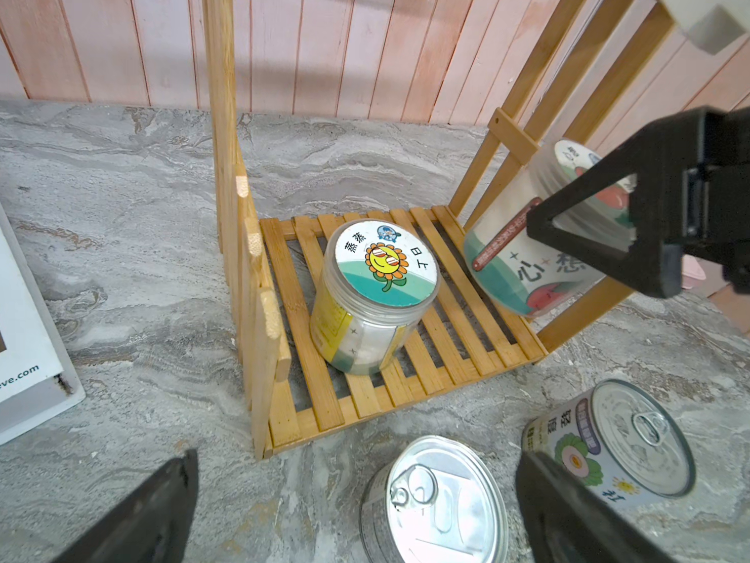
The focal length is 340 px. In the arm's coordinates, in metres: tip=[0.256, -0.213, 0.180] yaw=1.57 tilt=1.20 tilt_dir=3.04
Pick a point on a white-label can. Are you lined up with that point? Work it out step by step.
White-label can: at (616, 440)
Spot straight below the gripper: (294, 537)
Error right in the image ≈ 0.201 m
Error up in the image ≈ 0.045 m
Image right, in the arm's axes = (cos(yaw), sin(yaw)) = (cos(1.57), sin(1.57)) = (0.001, 1.000)
Image up, in the arm's axes = (-sin(yaw), cos(yaw)) = (-1.000, 0.001)
Move = error right × image right + error up × image up = 0.201 × (0.001, 1.000) + 0.045 × (-1.000, 0.001) = (-0.045, 0.201) m
New position = tip + move = (0.256, -0.213) + (-0.045, 0.201) = (0.211, -0.012) m
Distance to move = √((-0.045)² + 0.201²) = 0.206 m
Lined up (within 0.02 m)? 0.206 ≥ 0.02, so no
